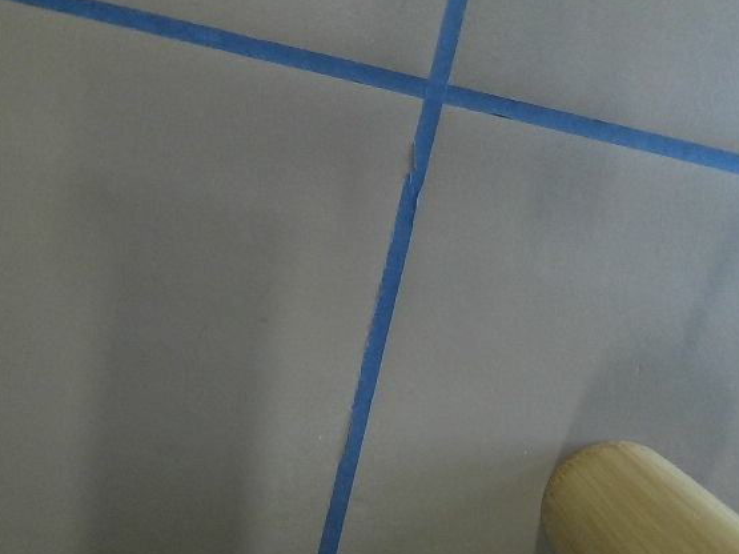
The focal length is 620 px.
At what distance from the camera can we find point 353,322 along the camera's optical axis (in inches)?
13.11

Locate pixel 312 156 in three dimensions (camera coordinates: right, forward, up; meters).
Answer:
(-0.030, 0.325, 0.063)

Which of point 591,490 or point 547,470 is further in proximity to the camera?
point 547,470

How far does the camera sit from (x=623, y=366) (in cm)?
33.7

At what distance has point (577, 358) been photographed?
0.337 metres

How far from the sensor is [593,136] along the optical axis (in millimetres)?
326

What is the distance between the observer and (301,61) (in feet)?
1.052

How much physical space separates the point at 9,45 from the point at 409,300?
245 mm

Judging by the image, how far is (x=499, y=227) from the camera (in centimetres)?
33.0

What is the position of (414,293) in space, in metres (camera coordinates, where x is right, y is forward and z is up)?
(0.024, 0.332, -0.009)

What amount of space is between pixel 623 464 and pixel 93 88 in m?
0.333

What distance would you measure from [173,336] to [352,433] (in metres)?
0.110

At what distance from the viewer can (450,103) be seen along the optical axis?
0.324 meters

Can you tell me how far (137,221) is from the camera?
32.6cm

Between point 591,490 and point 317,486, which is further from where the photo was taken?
point 317,486

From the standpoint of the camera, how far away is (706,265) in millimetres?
333

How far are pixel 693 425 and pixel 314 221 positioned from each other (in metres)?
0.238

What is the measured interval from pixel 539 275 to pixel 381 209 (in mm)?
93

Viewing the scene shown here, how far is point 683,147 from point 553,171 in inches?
2.80

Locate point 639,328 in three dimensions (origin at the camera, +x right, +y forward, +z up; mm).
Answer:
(148, 336, -28)

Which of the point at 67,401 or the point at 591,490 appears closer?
the point at 591,490
